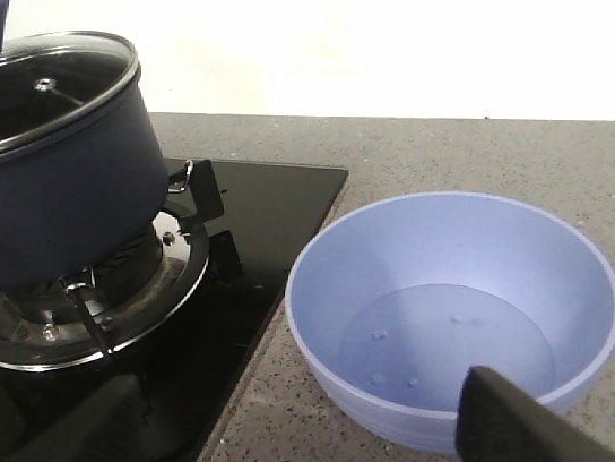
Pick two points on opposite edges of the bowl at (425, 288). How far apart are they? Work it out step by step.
Physical size ≈ 14.2 cm
Edge pixels: (310, 366), (603, 257)
Apparent size = √((603 − 310)² + (366 − 257)²) = 313 px
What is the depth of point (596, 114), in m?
0.490
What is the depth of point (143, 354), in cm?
34.7
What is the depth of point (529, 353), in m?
0.289
